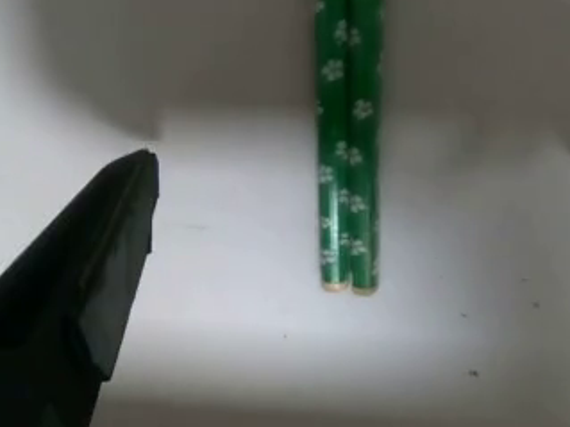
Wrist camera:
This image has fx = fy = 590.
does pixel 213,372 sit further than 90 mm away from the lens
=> Yes.
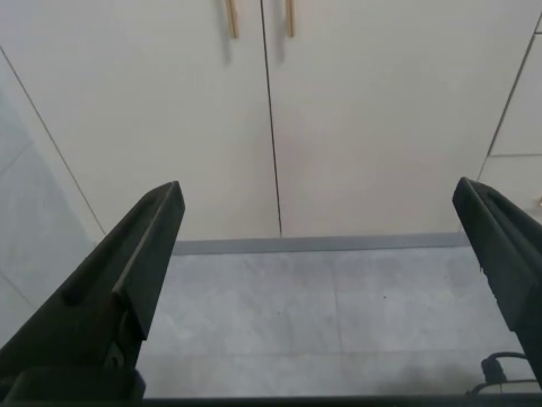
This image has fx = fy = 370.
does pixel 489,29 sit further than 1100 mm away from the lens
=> No.
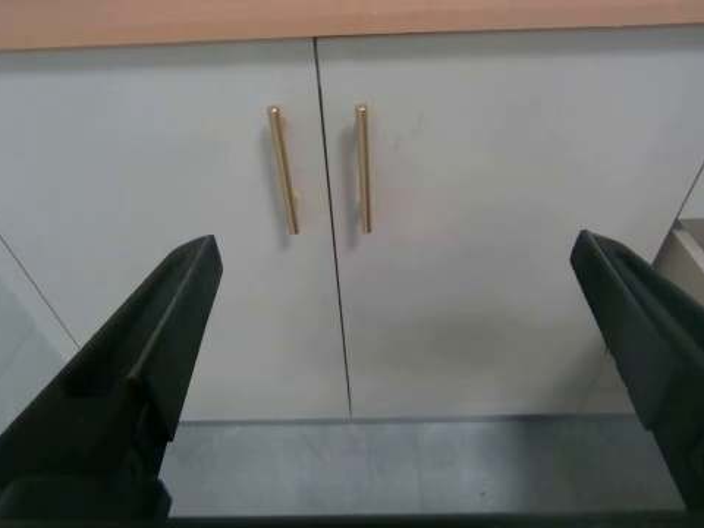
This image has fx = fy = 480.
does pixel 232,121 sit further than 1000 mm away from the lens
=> No.
